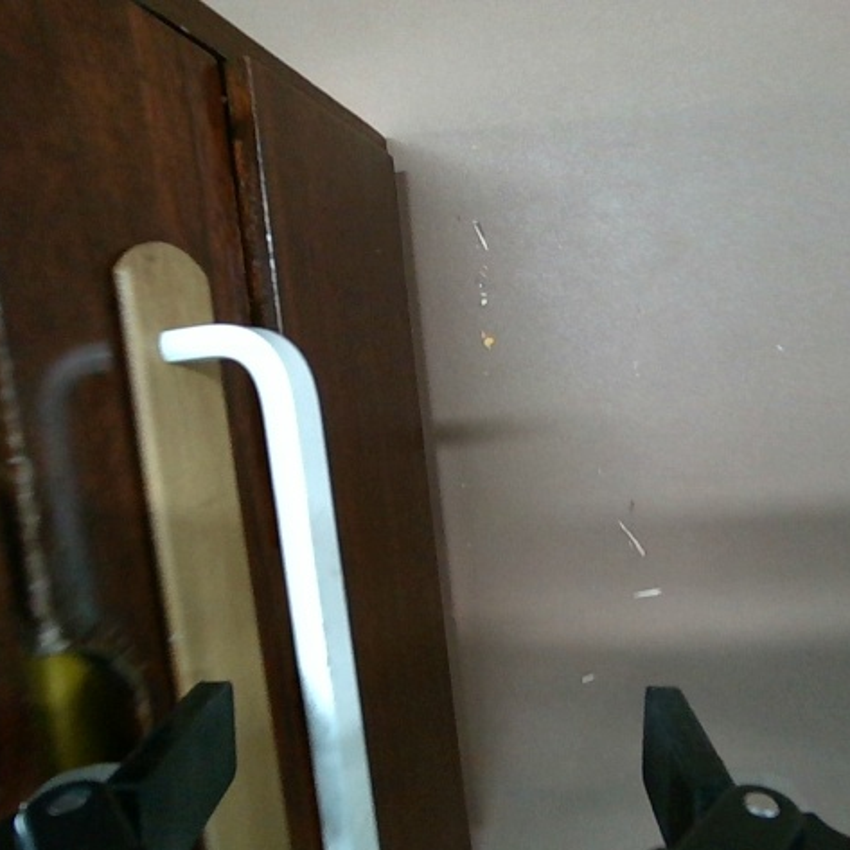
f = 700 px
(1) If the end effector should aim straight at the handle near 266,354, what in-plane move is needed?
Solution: 1.5 inches to the left; 3.2 inches up
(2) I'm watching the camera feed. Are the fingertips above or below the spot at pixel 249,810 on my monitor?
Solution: above
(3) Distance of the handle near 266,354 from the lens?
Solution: approx. 6.0 inches
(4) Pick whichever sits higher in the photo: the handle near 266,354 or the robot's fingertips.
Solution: the handle near 266,354
